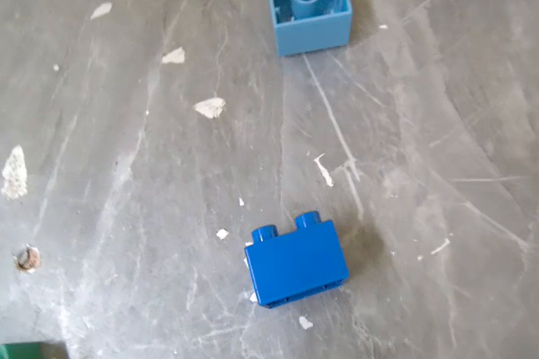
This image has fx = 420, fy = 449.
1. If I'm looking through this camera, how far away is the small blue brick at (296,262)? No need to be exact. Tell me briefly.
Somewhere near 141 mm.
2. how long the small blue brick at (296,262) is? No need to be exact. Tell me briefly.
Approximately 32 mm.
